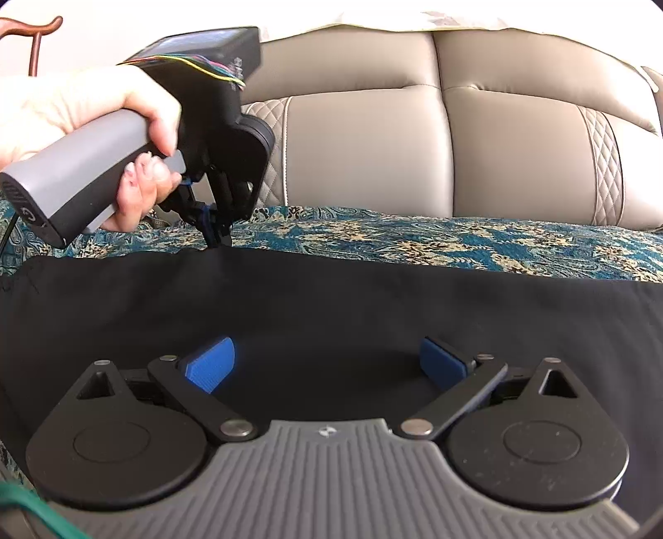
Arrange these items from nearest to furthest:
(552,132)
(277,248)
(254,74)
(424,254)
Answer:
(424,254) → (277,248) → (552,132) → (254,74)

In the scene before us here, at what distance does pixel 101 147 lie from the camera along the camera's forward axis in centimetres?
10.3

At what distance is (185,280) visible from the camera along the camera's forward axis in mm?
234

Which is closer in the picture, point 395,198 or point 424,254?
point 424,254

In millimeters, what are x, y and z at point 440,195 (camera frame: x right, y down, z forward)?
(194, -121, 507)

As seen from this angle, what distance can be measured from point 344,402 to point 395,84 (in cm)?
56.9

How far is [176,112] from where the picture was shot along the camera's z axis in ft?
0.45

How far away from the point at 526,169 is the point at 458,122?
5.86 inches

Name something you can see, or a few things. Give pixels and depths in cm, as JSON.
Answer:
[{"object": "sofa backrest", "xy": [365, 137], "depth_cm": 50.2}, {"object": "paisley cover", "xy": [456, 241], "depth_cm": 31.1}, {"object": "black pants", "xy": [332, 307], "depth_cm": 19.4}]

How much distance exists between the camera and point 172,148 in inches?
5.75

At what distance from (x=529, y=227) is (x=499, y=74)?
0.35m

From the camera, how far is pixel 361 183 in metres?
0.51

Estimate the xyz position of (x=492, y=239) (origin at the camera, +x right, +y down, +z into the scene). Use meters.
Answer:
(0.181, -0.029, 0.309)

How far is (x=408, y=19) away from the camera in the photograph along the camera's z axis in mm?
477

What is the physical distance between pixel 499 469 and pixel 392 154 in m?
0.52

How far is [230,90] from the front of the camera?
0.513 feet

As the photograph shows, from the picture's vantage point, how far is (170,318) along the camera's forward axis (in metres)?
0.20

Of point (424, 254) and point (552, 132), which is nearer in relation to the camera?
point (424, 254)
